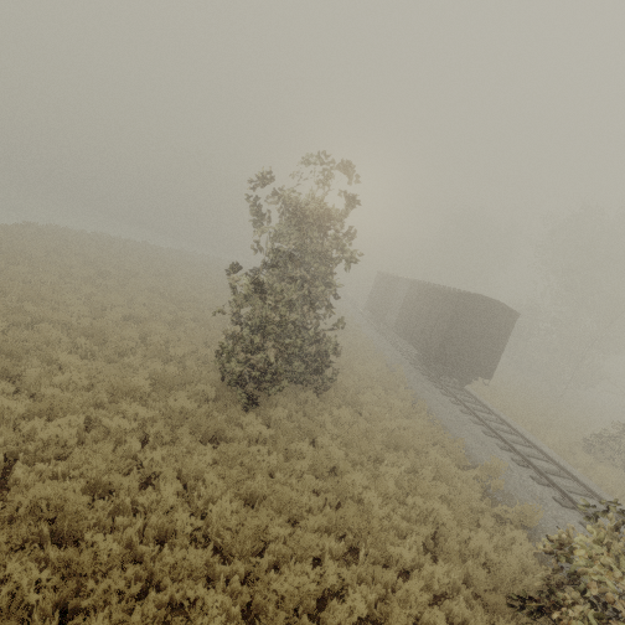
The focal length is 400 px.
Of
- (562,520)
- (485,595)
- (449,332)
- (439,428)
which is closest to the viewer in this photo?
(485,595)

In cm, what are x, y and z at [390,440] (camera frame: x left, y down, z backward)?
(-232, 382, -1139)

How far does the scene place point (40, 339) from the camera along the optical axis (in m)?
11.0

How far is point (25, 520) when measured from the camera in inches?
214

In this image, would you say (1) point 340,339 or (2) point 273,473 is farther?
(1) point 340,339

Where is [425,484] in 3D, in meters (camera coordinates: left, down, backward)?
(-2.63, 3.97, -8.74)

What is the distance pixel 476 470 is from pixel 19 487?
10.3m

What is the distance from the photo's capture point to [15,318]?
11579 mm

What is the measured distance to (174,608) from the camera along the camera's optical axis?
16.4 ft

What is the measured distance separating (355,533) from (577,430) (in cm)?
1970

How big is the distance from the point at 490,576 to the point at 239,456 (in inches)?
219

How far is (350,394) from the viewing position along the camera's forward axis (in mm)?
15026

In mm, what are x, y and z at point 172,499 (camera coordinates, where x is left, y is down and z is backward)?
(2087, 2834, -5997)

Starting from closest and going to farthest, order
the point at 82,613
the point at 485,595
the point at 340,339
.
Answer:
the point at 82,613
the point at 485,595
the point at 340,339

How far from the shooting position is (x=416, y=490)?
913 centimetres

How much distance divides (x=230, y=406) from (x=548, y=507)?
29.2ft

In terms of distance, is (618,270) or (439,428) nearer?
(439,428)

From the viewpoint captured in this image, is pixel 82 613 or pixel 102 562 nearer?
pixel 82 613

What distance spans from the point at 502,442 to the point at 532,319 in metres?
28.9

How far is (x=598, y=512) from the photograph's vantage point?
5328 mm

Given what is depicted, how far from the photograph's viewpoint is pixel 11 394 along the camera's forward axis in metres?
8.19

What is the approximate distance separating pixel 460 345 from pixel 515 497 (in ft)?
32.8

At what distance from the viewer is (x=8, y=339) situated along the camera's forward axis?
32.4ft
